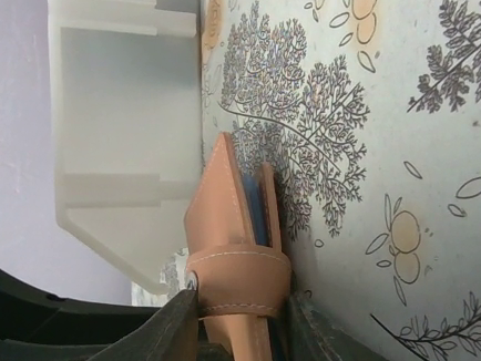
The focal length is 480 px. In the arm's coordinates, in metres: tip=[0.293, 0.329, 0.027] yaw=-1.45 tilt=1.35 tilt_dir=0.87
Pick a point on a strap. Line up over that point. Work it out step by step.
Strap: at (244, 271)
Going straight down, the gripper lands at: (241, 303)
Error right in the picture ≈ 0.006 m
Error up in the picture ≈ 0.011 m
Picture right, in the arm's axes = (cos(yaw), sin(yaw)) = (cos(-1.45), sin(-1.45)) = (0.121, -0.993)
Picture up, in the arm's axes = (-sin(yaw), cos(yaw)) = (0.993, 0.121)
Move = error right · picture right + error up · picture up = 0.006 · (0.121, -0.993) + 0.011 · (0.993, 0.121) = (0.012, -0.005) m
New position = tip + move = (0.293, 0.329) + (0.012, -0.005) = (0.305, 0.324) m
Distance to move = √(0.012² + (-0.005)²) = 0.013 m
Lined up before moving (within 0.02 m)? 0.013 < 0.02, so yes
